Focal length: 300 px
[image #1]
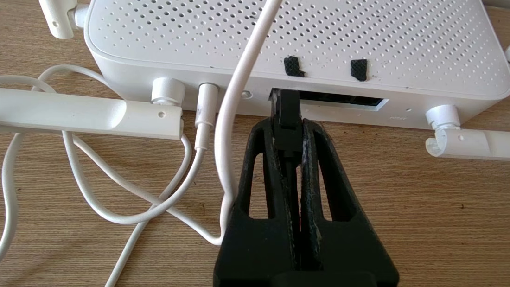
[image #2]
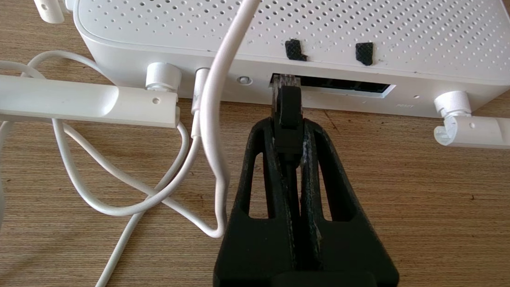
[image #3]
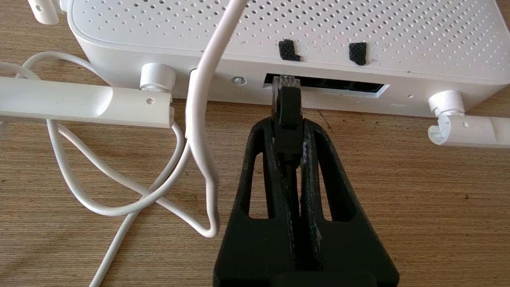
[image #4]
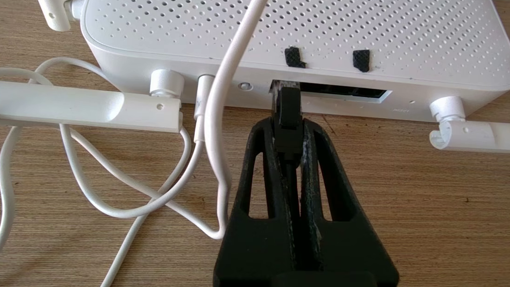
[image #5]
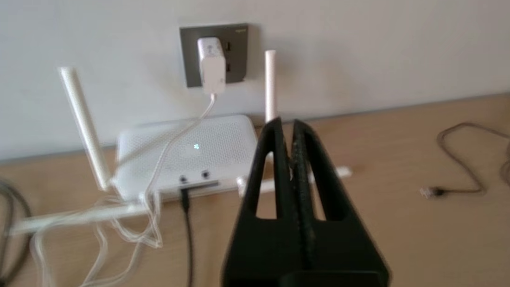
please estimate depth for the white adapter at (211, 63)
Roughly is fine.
That's 35 cm.

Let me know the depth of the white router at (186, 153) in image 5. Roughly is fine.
I'd say 43 cm.

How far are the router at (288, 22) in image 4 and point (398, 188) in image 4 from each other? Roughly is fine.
Somewhere around 10 cm.

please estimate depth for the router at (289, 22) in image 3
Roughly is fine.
Depth: 14 cm.

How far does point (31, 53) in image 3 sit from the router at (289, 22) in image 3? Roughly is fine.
Close to 14 cm.

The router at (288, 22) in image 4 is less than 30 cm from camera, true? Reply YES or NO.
YES

